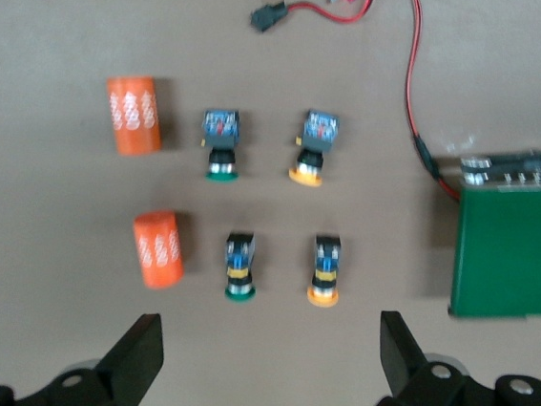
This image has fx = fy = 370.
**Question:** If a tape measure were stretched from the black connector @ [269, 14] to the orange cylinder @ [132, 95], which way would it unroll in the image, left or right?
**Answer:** left

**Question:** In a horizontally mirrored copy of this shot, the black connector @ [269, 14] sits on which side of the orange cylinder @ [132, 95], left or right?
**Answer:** left

